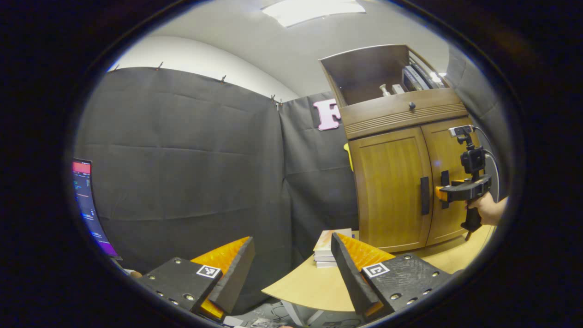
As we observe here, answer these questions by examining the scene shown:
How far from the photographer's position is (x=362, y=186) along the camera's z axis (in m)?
0.445

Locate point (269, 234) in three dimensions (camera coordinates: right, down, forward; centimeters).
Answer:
(-17.5, 62.2, 102.8)

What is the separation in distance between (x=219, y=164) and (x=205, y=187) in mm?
209

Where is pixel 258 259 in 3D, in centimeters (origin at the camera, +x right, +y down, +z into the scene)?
(-24.3, 81.3, 86.8)

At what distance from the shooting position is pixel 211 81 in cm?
98.8

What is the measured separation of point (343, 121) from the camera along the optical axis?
0.494m

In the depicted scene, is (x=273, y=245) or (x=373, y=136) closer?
(x=373, y=136)

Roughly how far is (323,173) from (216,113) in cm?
101.4

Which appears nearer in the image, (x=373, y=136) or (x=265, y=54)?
(x=373, y=136)

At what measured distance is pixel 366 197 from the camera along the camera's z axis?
43.7cm

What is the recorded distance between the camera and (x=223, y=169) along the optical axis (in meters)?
0.953

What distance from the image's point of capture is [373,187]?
0.431 meters

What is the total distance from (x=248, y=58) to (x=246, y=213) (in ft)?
8.469

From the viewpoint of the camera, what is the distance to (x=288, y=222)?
3.949ft

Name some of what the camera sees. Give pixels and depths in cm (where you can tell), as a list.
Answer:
- brown wooden shoe cabinet [393, 181]: 40.1 cm
- knob [412, 106]
- table [311, 286]
- lit monitor [86, 199]

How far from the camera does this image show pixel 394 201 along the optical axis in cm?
39.7

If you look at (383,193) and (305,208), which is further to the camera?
(305,208)

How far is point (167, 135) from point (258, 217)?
2.987 feet
